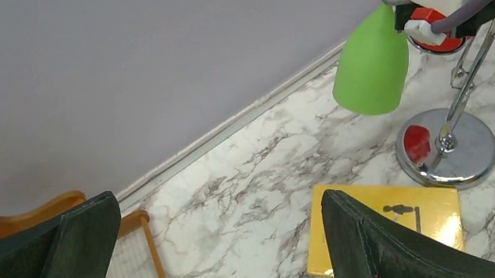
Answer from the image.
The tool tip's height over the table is 45.9 centimetres.
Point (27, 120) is 25.0 centimetres above the table.
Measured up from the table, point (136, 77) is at 20.6 centimetres.
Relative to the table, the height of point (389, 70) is 25.6 centimetres.
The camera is 58.9 centimetres above the table.
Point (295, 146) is 0.0 centimetres above the table.
